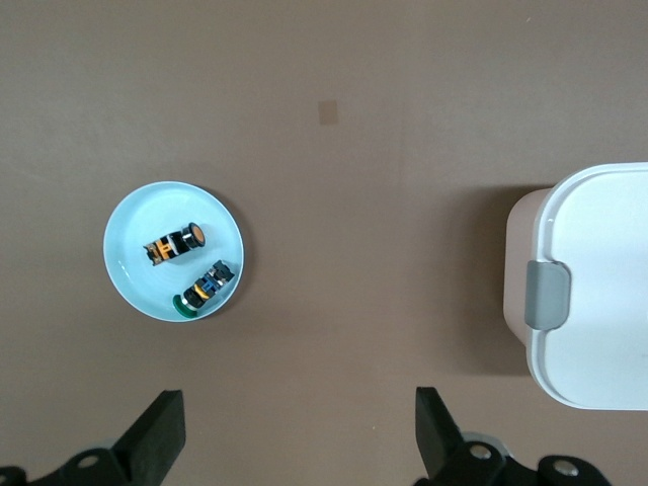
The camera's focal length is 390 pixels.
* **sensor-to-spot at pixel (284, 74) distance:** 49.1 cm.
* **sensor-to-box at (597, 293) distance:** 35.8 cm.
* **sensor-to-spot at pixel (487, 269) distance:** 51.5 cm.
